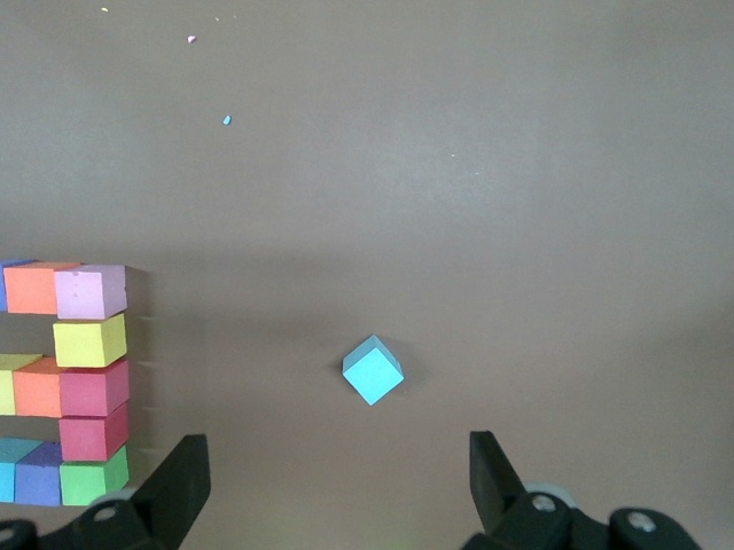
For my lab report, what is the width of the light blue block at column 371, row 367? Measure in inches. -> Around 2.6 in across.
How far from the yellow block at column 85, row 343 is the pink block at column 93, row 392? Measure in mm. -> Looks like 69 mm.
